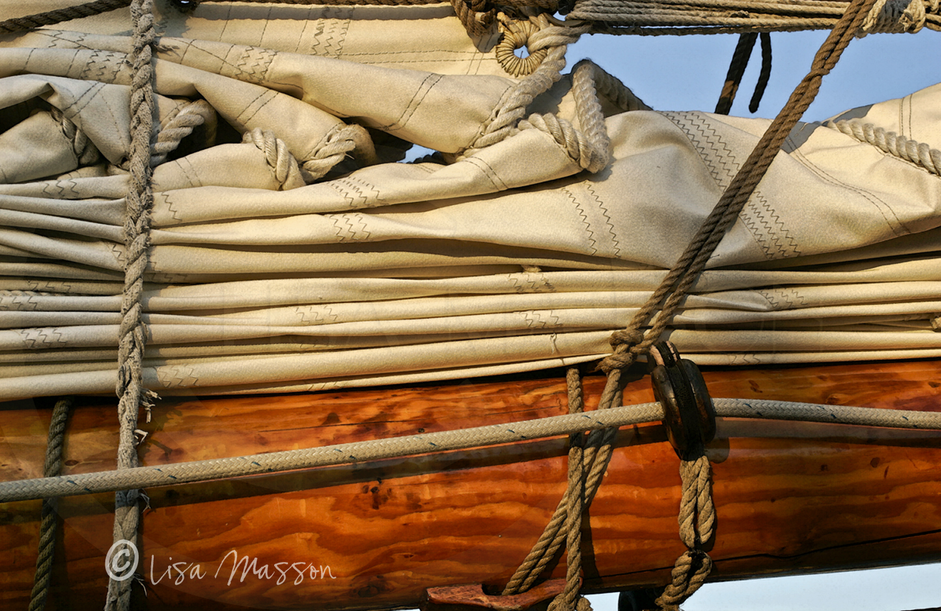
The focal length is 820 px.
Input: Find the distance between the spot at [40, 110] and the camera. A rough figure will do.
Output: 36 inches
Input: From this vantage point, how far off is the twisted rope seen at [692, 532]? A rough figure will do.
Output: 34 inches
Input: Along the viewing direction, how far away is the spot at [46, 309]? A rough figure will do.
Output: 34 inches
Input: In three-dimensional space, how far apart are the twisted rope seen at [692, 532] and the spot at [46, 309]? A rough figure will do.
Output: 28 inches
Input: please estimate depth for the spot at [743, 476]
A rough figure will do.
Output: 36 inches
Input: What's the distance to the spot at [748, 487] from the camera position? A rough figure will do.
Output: 36 inches
